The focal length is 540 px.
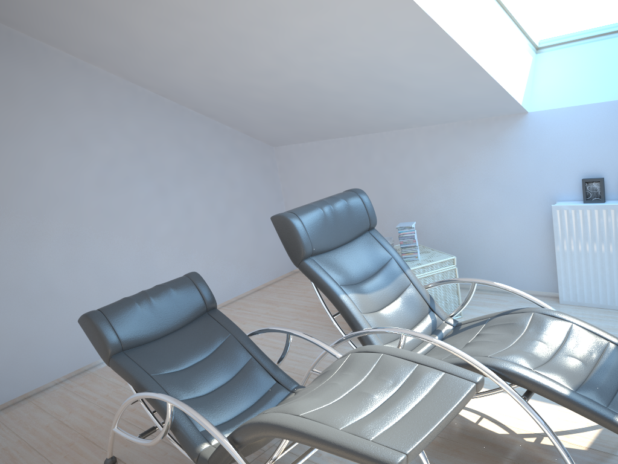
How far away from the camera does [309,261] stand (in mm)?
3054

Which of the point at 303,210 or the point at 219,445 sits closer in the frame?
the point at 219,445

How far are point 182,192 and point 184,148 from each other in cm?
43

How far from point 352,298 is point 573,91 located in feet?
7.77

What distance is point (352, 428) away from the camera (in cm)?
183

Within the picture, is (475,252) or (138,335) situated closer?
(138,335)

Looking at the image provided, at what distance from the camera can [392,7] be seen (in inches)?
120

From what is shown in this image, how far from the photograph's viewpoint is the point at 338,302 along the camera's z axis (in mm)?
2954

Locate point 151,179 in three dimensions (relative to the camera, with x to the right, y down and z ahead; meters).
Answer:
(-1.47, -0.49, 5.00)

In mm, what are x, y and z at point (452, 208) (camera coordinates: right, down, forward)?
(1281, -212, 4764)

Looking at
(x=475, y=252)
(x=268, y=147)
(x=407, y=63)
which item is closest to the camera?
(x=407, y=63)

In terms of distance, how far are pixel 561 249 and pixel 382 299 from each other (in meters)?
1.77

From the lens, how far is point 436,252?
173 inches

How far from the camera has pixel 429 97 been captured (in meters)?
4.13

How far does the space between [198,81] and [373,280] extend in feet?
8.07

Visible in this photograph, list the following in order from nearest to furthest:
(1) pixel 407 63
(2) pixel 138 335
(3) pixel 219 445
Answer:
(3) pixel 219 445, (2) pixel 138 335, (1) pixel 407 63

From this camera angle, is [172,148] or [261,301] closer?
[172,148]

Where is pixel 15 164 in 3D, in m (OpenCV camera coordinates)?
(-2.28, -0.52, 4.16)

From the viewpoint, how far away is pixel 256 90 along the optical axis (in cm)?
455

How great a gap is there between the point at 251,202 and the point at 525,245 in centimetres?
287

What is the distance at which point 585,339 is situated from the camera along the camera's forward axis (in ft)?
8.55

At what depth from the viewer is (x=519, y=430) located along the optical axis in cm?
278

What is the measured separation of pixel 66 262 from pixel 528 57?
403cm
